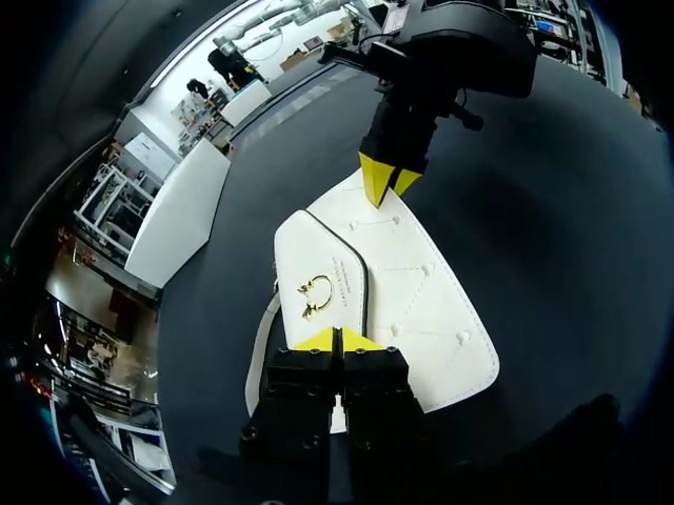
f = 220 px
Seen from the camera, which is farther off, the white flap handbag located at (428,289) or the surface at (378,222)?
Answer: The surface at (378,222)
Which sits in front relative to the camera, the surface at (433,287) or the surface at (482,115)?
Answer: The surface at (433,287)
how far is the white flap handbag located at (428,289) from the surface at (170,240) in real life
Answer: About 53.7 centimeters
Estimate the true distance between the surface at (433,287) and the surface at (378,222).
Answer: About 6.9 centimeters
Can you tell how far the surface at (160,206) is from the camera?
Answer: About 35.9 centimeters
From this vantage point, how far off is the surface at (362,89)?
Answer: About 47.4 centimeters
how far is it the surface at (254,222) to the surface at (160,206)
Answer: About 23.2 centimeters
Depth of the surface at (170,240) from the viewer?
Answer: About 41.8 centimeters
